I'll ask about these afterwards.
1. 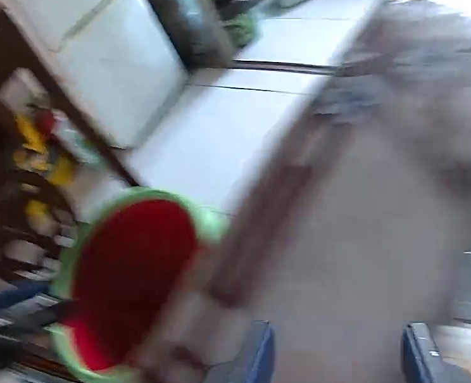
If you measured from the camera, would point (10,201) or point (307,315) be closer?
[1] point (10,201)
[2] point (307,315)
2
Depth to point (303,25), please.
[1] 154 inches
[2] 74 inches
2
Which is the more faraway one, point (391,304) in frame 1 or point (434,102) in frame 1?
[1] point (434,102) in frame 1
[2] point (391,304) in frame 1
1
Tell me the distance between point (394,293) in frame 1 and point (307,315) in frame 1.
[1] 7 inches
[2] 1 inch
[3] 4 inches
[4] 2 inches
4
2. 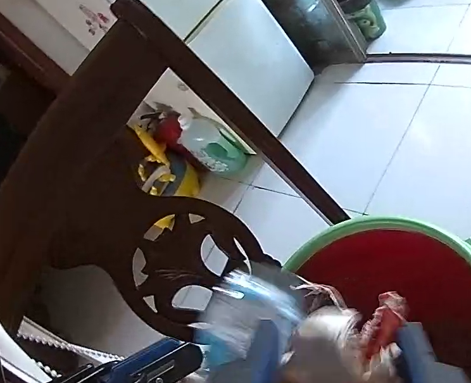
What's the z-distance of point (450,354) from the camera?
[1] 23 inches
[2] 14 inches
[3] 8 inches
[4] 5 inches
2
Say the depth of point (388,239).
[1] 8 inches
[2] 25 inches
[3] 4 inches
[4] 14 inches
4
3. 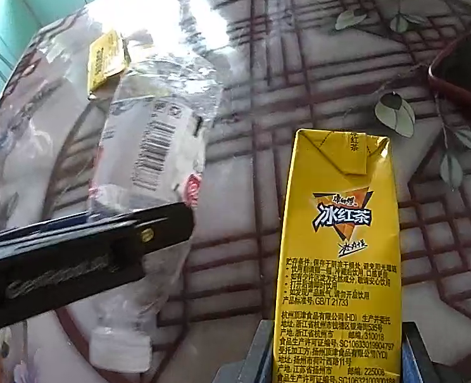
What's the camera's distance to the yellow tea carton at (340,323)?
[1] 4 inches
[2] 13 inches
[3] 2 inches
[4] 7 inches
1
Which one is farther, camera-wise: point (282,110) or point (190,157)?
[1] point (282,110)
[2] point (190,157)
1
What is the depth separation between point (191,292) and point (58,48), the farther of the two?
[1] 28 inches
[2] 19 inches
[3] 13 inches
3
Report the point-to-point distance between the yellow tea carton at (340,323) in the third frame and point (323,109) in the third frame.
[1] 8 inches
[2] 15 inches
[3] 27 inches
1
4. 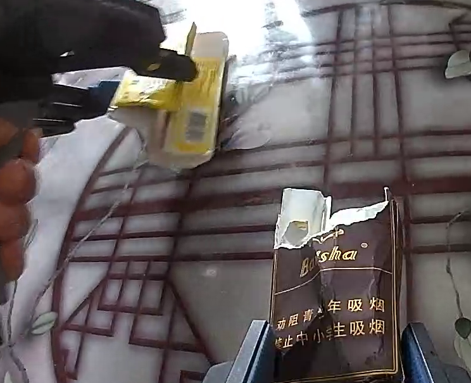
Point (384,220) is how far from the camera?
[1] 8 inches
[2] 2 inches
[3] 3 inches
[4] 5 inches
4
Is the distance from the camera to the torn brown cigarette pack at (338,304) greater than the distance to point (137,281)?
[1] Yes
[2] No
2
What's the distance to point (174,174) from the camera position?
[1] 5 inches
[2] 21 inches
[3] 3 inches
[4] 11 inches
4
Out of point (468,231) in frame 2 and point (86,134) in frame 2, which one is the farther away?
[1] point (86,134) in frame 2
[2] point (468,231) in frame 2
2
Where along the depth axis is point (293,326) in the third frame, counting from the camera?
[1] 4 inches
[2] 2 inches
1
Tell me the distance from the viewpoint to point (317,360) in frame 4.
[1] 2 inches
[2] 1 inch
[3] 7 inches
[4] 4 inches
4
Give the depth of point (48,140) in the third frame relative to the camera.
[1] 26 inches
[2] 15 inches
2
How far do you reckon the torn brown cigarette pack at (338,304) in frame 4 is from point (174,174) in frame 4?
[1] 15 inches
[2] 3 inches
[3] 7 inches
3
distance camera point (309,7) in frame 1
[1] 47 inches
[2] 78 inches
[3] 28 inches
2
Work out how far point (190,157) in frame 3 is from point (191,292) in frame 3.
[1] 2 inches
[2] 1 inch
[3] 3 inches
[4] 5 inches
3
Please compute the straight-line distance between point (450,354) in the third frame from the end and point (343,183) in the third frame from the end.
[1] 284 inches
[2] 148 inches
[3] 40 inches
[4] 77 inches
3
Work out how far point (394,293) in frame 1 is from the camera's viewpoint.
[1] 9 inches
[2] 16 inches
1
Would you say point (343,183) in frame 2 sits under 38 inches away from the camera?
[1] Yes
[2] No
2
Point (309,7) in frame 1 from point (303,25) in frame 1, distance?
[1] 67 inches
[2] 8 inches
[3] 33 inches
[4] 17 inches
2
